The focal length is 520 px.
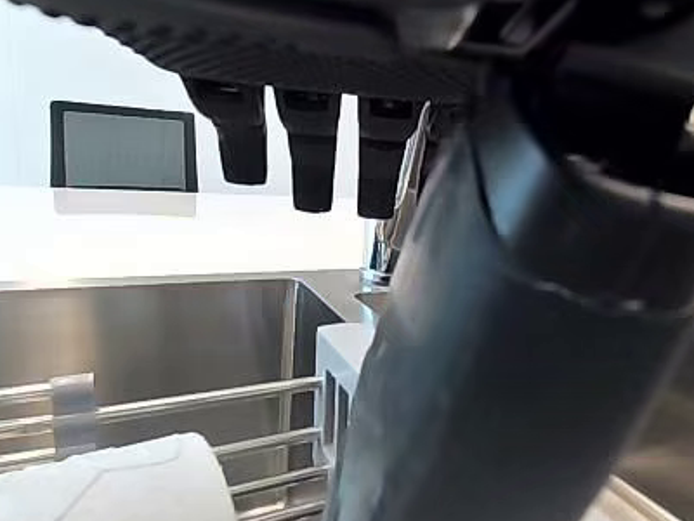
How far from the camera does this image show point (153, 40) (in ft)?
0.242

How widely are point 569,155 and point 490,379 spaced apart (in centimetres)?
2.8

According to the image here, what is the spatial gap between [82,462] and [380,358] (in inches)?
5.33

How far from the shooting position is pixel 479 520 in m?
0.082

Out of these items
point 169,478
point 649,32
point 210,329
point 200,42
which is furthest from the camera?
point 210,329

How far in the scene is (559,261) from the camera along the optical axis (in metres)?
0.054

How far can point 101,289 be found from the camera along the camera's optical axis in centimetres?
41.0

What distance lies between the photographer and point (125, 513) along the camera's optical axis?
0.533 feet

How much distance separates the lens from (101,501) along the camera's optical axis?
0.537 feet

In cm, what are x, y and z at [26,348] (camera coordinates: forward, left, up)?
(39.9, 21.9, -5.9)

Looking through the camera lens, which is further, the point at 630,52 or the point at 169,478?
the point at 169,478

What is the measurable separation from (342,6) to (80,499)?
15.9 cm

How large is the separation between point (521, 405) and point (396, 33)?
1.89 inches

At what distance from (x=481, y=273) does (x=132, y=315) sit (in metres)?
0.400

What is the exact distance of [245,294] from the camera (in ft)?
1.434

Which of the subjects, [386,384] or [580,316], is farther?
[386,384]

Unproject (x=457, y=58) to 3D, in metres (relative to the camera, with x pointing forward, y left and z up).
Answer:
(0.066, -0.014, 0.026)

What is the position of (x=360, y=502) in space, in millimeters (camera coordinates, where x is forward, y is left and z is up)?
(98, -3, -43)

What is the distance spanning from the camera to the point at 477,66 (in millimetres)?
66

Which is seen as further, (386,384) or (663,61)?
(386,384)

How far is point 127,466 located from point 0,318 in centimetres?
27.6

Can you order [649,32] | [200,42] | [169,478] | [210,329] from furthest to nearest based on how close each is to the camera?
[210,329]
[169,478]
[200,42]
[649,32]

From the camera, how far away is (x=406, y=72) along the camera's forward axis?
0.249 ft
